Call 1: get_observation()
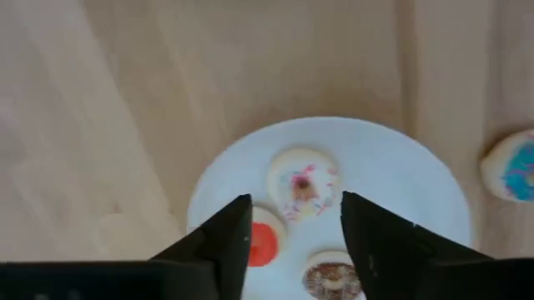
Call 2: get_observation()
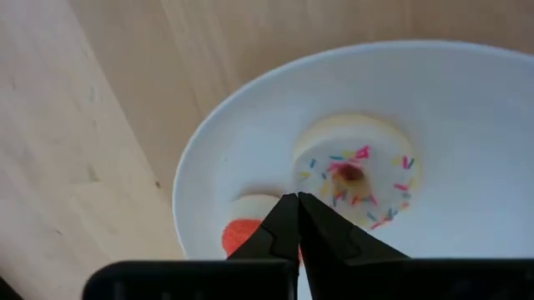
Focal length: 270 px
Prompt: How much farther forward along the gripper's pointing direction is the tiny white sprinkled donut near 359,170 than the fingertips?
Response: 0.014m

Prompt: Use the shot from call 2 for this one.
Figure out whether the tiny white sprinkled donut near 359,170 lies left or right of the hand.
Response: right

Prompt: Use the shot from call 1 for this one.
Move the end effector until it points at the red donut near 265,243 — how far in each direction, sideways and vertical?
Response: 0.014m to the left / 0.094m down

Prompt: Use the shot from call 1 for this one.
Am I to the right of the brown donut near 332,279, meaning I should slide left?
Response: no

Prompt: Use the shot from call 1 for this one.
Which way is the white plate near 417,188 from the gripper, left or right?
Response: right

